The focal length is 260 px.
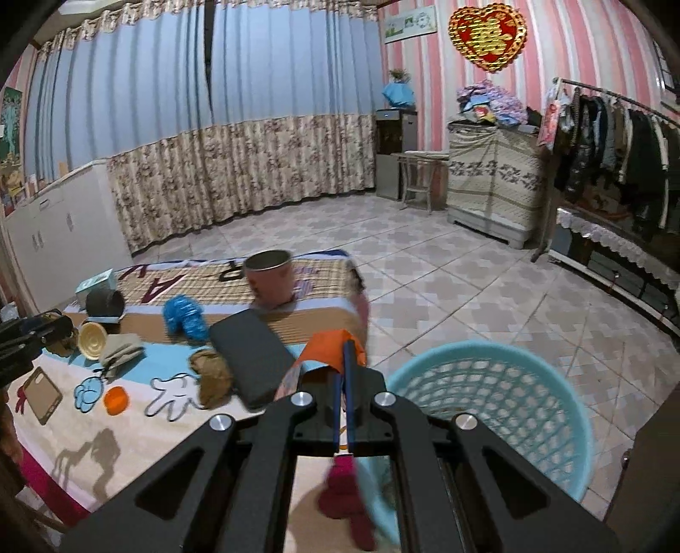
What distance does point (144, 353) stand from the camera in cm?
29.9

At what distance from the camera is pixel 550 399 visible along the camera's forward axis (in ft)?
0.69

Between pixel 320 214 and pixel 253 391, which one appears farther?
pixel 320 214

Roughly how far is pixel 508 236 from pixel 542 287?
1.961ft

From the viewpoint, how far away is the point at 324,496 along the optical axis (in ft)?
0.53

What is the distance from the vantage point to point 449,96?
199.1 centimetres

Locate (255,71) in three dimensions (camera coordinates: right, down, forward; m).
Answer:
(-0.810, -1.969, 1.809)

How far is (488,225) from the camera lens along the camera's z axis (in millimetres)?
1782

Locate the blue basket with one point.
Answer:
(565, 409)

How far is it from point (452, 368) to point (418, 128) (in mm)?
2900

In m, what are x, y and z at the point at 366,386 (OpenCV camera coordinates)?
(0.009, 0.039, 0.090)

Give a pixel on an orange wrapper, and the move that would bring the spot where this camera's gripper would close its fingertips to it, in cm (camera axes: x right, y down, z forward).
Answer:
(330, 349), offset (-0.6, -0.5, -1.3)

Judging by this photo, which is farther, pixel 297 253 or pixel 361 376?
pixel 297 253

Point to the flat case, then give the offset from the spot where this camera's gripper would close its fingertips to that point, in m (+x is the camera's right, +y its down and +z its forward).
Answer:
(251,357), offset (-0.106, 0.055, 0.155)

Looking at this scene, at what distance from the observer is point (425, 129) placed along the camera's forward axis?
240.9cm

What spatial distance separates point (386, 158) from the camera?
2652 millimetres

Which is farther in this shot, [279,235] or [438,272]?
[279,235]

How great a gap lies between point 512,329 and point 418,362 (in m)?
0.99

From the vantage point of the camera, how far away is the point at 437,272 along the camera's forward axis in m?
1.40

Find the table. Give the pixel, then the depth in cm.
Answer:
(170, 430), 20.1 cm

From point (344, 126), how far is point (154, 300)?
2.77 metres
